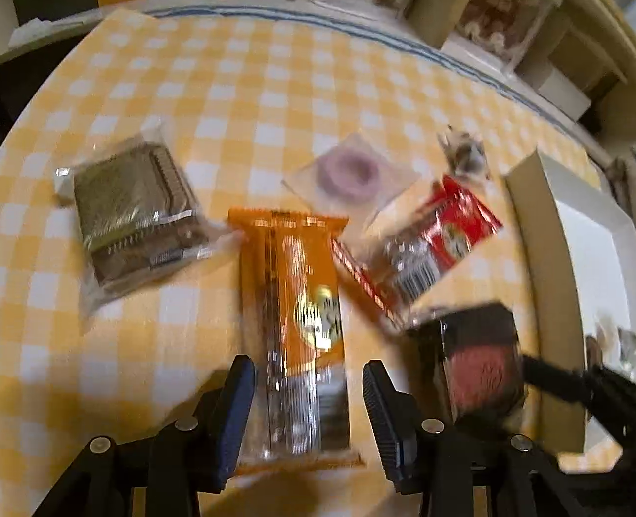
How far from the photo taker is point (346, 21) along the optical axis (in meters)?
0.315

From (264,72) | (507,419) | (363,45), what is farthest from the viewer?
(363,45)

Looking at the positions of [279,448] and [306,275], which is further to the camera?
[306,275]

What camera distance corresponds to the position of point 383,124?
9.71 inches

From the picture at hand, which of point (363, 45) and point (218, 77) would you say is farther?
point (363, 45)

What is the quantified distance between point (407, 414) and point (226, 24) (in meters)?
0.354

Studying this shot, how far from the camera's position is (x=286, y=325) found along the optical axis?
14.0 cm

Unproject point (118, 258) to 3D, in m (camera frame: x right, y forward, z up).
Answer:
(-0.095, 0.130, 0.002)

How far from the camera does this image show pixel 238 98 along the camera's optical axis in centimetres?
21.6

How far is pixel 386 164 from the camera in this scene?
0.231 m

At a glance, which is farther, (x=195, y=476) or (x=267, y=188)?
(x=267, y=188)

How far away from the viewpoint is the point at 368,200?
0.213 m

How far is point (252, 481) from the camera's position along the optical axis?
0.128 metres

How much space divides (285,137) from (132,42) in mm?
192

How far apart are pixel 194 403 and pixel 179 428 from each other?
8.2cm

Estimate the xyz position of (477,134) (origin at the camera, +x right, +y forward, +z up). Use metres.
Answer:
(0.167, 0.285, 0.133)

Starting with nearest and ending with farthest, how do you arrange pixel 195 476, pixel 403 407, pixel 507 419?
pixel 195 476, pixel 403 407, pixel 507 419

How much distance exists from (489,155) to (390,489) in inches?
12.07

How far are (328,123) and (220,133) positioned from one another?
0.082m

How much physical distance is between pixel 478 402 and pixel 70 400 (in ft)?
0.706

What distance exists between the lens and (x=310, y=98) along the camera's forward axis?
0.235m

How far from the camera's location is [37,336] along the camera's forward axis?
4.49 inches

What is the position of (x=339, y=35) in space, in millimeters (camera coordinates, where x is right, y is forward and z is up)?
(26, 283, 245)
